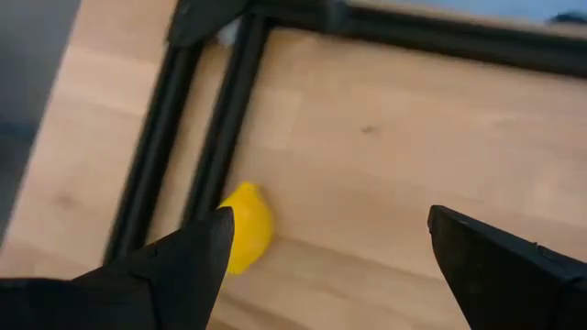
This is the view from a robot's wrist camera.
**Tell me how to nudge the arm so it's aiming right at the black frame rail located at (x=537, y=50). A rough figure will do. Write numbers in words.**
Fifteen centimetres to the right / six centimetres up

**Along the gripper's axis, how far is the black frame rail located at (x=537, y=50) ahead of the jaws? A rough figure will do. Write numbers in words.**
Eleven centimetres

